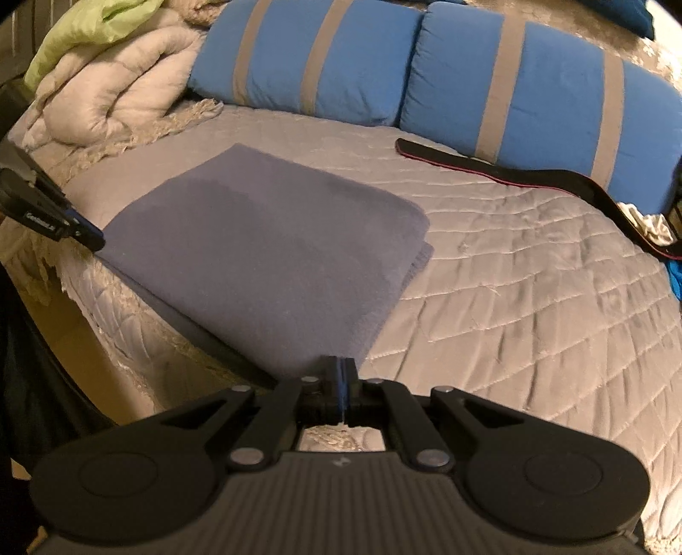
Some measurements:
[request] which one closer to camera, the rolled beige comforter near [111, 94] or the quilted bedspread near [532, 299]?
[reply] the quilted bedspread
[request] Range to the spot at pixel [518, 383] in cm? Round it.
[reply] approx. 19 cm
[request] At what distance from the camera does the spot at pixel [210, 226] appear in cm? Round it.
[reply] approx. 25 cm
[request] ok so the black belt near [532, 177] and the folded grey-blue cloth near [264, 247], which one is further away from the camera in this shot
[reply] the black belt
